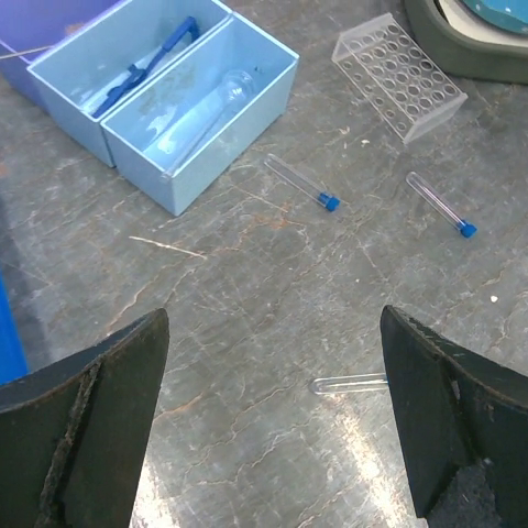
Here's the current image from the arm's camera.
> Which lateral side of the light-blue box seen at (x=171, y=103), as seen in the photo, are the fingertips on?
right
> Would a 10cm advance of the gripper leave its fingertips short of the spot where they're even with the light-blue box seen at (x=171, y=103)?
yes
